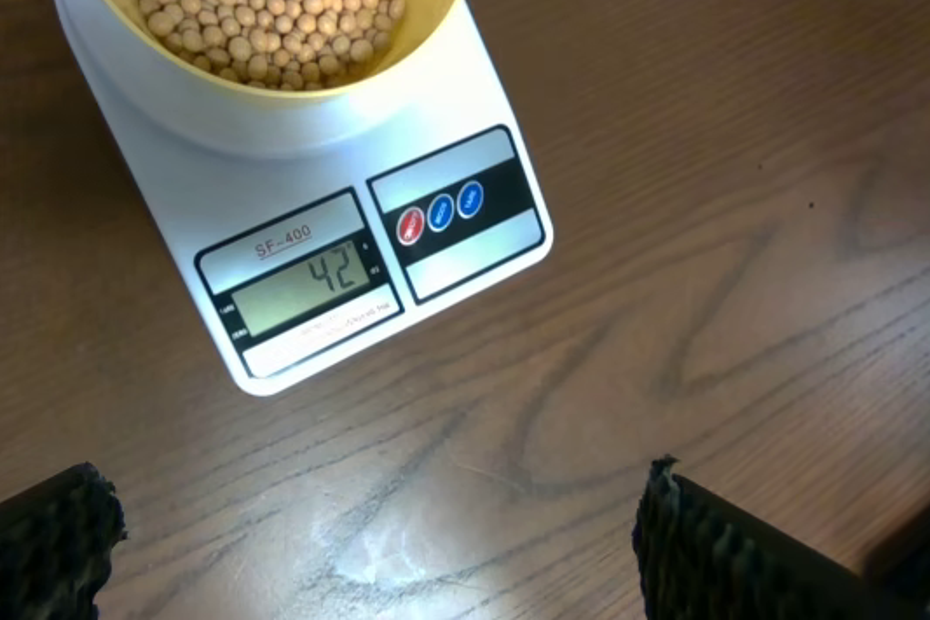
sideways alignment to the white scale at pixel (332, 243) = left: 0.7 inches
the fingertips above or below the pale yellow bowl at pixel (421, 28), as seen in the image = below
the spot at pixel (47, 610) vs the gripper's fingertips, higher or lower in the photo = lower
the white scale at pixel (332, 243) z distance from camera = 8.8 inches
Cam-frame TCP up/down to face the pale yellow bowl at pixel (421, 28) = up
